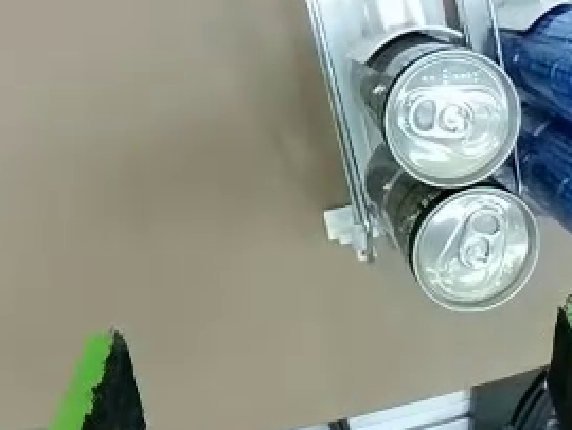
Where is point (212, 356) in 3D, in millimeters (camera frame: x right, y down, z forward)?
(-42, 84, 444)

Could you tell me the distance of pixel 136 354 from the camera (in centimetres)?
44.1

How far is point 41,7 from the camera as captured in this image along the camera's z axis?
37.5 cm

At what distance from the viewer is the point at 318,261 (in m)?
0.43

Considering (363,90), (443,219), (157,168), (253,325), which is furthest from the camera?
(253,325)

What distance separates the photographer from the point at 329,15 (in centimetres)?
37.7

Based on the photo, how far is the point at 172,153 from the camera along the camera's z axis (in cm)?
40.4

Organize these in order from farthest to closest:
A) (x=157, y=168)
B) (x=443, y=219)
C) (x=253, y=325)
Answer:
(x=253, y=325) > (x=157, y=168) > (x=443, y=219)

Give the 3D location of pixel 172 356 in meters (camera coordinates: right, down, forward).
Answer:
(-0.066, 0.084, 0.442)

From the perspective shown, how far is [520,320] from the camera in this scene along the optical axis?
0.45 m

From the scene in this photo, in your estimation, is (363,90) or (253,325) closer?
(363,90)

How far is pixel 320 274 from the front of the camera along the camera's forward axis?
43.1 centimetres

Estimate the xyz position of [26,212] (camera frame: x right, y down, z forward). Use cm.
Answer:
(-14.4, 0.1, 41.0)

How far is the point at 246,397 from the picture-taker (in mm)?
454

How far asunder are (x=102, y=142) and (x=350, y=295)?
0.532ft

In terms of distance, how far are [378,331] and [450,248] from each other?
0.527ft

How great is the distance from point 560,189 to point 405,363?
0.572ft

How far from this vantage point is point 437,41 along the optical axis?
341 mm

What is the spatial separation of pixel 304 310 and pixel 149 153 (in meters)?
0.12

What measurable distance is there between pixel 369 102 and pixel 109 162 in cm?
14.8

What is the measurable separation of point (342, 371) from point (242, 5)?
220 millimetres
